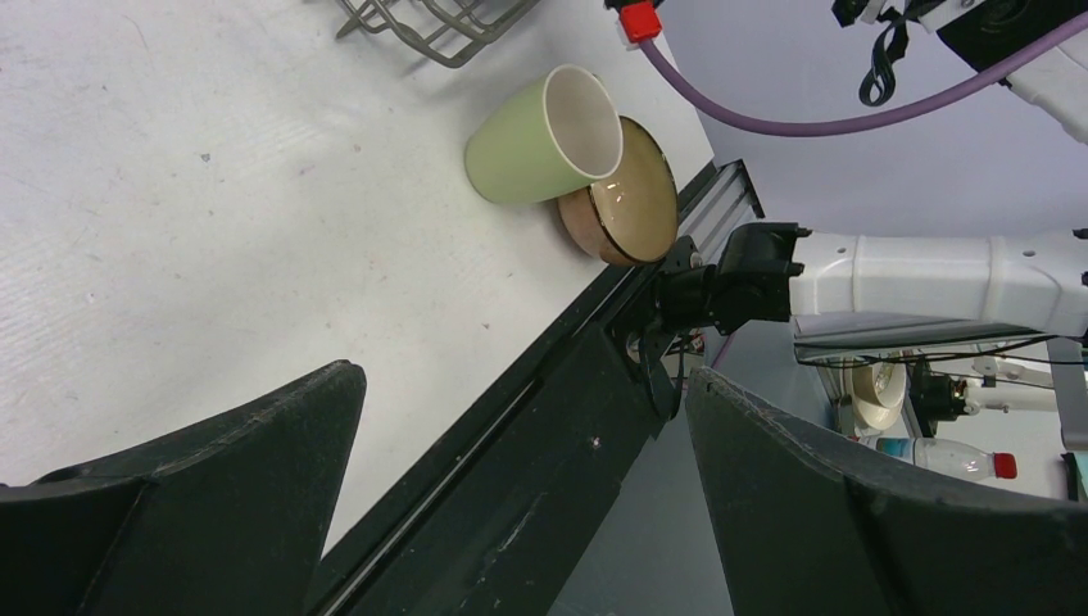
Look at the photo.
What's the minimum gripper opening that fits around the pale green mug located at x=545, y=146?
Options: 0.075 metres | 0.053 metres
0.075 metres
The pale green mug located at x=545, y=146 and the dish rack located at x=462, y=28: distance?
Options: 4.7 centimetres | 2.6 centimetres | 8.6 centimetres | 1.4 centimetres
8.6 centimetres
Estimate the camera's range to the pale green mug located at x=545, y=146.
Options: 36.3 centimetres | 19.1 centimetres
36.3 centimetres
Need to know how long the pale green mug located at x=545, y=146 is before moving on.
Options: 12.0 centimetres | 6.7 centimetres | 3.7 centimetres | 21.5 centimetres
12.0 centimetres
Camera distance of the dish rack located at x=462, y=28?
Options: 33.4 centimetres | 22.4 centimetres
33.4 centimetres
